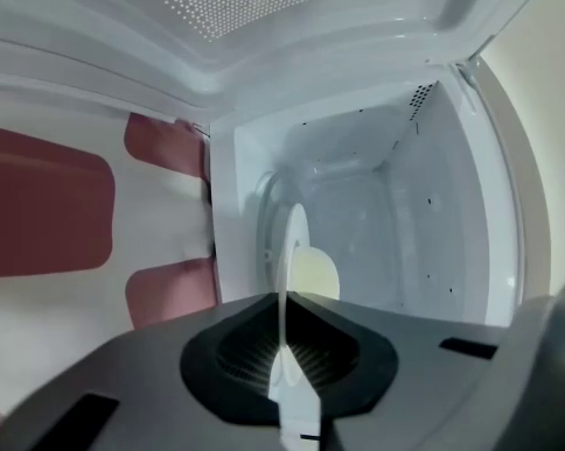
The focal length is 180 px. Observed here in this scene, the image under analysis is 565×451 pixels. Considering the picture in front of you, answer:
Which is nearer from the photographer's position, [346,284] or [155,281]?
[155,281]

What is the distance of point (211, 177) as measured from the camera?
0.473 feet

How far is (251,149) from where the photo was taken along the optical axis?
0.160m

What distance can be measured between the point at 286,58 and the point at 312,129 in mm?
109

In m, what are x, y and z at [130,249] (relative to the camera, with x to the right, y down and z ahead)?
(-0.096, 0.018, 0.091)

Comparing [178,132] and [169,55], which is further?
[178,132]

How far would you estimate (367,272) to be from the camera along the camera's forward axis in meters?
0.343

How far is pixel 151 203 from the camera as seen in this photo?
0.108 m

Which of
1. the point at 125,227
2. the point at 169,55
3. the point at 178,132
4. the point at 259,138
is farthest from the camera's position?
the point at 259,138

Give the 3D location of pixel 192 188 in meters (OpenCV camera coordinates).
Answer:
(-0.083, -0.033, 0.147)

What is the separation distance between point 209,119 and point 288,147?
11.4 centimetres

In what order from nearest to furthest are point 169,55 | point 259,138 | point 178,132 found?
point 169,55 < point 178,132 < point 259,138

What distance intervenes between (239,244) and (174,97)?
4.61 inches

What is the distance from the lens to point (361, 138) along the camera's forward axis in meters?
0.217

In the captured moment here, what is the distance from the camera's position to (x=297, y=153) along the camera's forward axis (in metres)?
0.243

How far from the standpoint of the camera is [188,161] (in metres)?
0.143

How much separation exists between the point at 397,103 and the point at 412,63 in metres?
0.042

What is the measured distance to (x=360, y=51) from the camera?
7.3cm

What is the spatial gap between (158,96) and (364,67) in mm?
140

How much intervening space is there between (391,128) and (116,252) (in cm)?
28.1

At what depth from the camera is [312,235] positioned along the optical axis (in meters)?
0.380

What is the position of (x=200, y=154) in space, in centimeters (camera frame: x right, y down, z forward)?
(-8.3, -7.0, 15.7)

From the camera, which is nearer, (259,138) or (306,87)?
(306,87)
